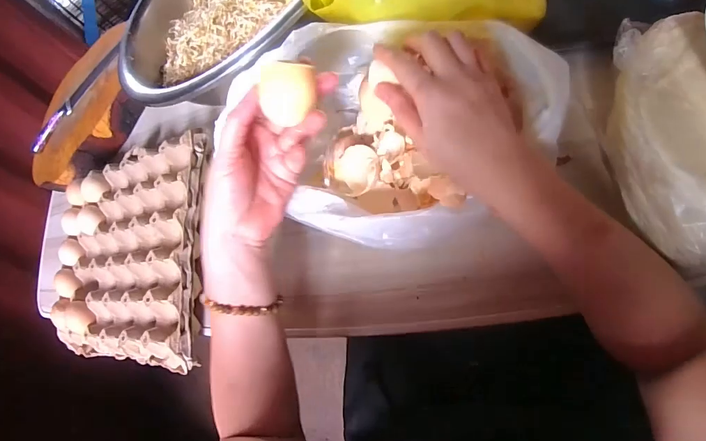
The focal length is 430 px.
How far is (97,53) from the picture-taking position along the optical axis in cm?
69.3

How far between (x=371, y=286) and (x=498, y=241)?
0.416 ft

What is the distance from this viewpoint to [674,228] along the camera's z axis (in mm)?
248

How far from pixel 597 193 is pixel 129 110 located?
2.277ft

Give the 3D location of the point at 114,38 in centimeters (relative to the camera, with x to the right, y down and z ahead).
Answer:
(-47.8, -33.1, 68.4)

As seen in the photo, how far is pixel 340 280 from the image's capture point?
42.2cm

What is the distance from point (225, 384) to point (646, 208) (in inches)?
14.98

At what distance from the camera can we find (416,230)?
0.354m

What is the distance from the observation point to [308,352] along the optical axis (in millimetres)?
1262

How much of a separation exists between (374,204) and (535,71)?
7.40 inches

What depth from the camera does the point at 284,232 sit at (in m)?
0.463

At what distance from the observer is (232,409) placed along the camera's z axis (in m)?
0.351

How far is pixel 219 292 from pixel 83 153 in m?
0.525

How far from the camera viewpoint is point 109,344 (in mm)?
479

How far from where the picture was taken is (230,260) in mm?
330

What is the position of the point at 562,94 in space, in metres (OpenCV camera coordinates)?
(0.163, -0.098, 0.296)

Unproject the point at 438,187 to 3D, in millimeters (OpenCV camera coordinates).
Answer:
(69, -26, 340)
